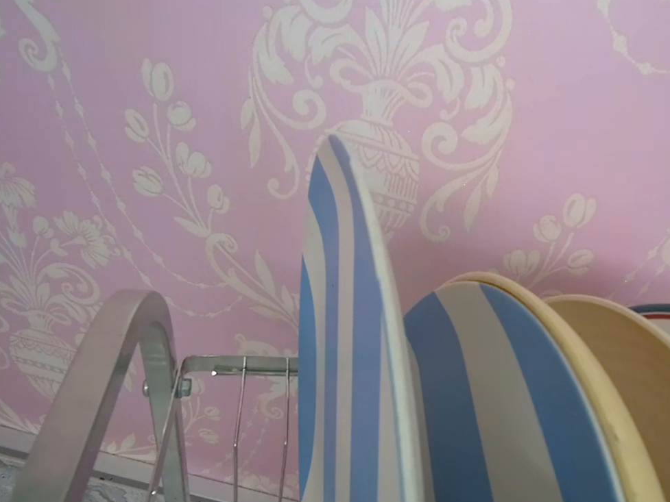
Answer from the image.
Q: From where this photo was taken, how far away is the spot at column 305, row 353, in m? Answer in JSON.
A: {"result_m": 0.183}
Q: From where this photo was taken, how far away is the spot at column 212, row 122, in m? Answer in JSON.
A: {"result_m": 0.345}
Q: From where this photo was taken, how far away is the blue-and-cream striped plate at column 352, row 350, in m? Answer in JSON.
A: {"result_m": 0.141}
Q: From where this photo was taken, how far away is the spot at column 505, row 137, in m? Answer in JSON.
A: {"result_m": 0.293}
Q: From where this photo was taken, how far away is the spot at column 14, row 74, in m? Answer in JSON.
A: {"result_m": 0.369}
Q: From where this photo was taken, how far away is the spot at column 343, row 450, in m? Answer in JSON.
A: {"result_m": 0.147}
